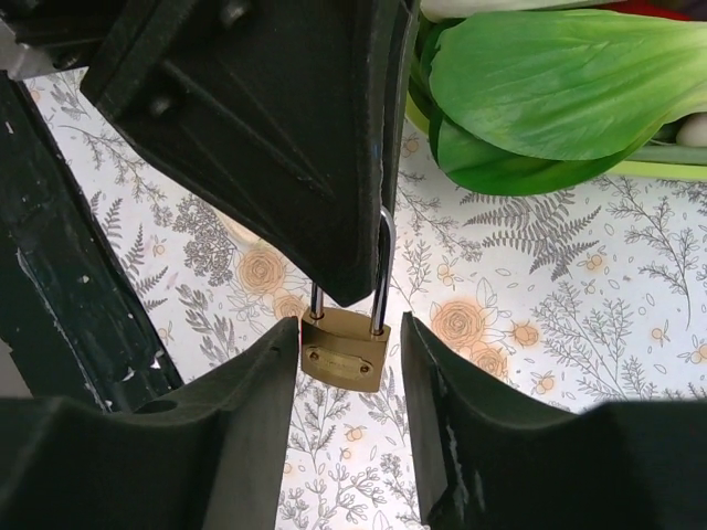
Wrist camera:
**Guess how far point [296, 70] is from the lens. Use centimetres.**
9.0

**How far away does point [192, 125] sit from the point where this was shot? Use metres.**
0.102

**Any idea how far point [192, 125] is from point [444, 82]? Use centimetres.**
16.2

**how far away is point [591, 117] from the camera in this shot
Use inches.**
8.5

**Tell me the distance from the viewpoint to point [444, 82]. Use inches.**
8.8

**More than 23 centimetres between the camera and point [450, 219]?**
Yes.

